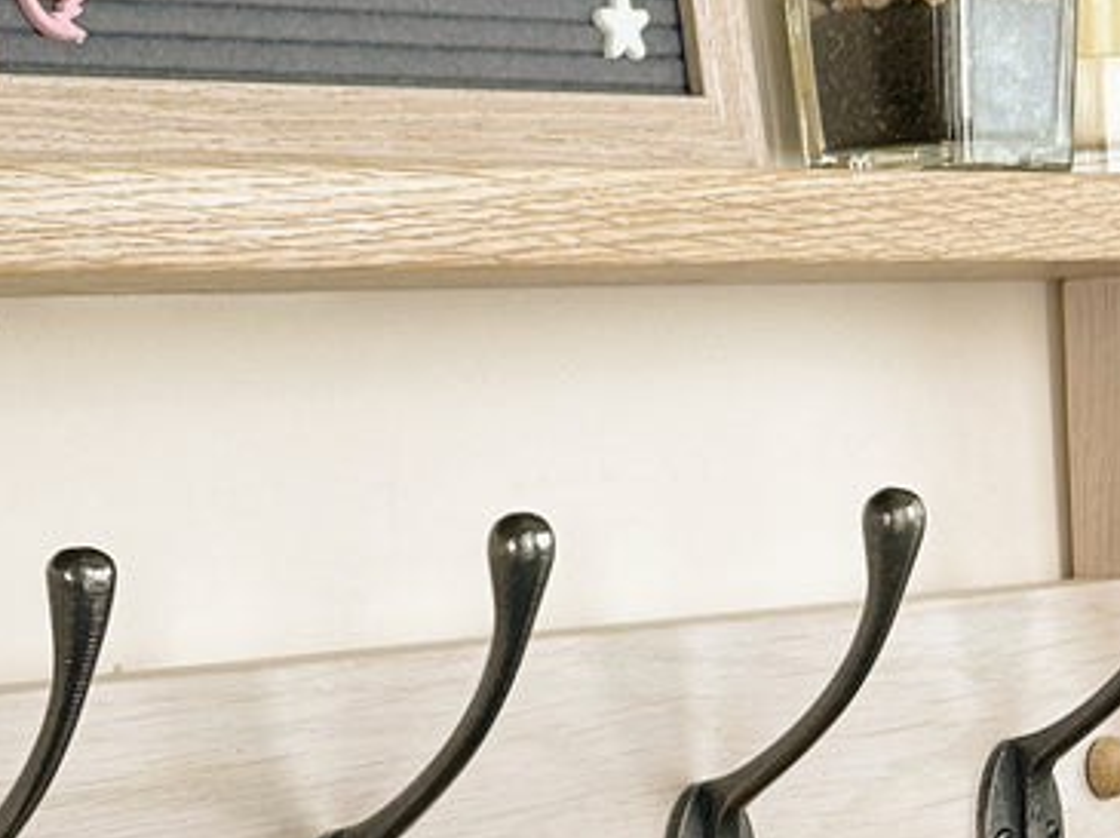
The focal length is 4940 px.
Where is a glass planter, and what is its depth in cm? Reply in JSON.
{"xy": [934, 62], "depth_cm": 138.6}
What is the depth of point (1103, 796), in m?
1.553
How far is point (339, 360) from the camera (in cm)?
137.8
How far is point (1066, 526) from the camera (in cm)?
158.6
